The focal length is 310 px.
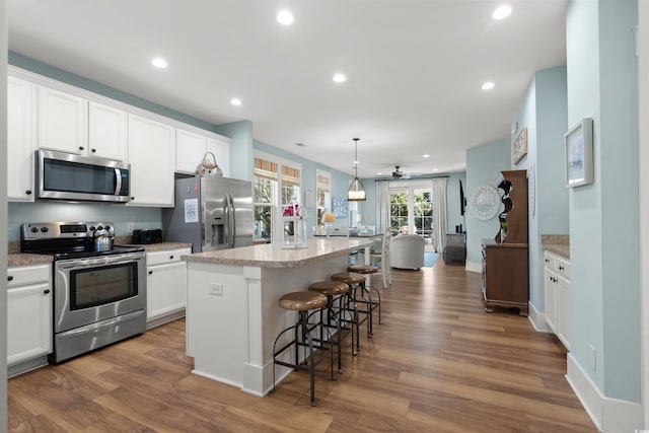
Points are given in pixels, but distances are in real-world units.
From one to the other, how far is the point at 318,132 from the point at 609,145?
412cm

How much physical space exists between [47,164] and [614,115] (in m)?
4.15

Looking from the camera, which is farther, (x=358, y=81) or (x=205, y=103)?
(x=205, y=103)

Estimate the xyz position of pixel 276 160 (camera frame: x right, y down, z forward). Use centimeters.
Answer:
(-98, -114, 625)

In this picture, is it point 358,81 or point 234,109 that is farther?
point 234,109

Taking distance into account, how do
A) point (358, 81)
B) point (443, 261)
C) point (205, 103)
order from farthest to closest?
point (443, 261) > point (205, 103) > point (358, 81)

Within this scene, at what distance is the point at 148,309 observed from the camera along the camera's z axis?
327 centimetres

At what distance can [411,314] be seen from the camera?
3.70 meters

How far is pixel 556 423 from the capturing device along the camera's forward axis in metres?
1.76

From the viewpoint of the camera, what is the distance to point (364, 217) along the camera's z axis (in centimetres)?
1127

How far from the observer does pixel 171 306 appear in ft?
11.6

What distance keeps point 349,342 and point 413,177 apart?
28.3 ft

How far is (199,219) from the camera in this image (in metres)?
3.72

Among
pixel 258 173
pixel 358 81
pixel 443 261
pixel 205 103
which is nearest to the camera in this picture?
pixel 358 81

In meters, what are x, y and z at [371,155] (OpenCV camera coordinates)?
(1.12, -1.44, 7.28)

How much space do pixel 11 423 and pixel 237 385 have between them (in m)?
1.28

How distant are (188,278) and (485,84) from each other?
3673mm

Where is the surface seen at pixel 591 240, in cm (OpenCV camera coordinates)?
(160, 15, 183)

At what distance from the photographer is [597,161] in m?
1.77

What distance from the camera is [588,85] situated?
1.88m

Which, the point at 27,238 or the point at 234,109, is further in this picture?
the point at 234,109

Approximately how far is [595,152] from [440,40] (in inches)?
59.8

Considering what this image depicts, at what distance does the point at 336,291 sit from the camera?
7.98ft
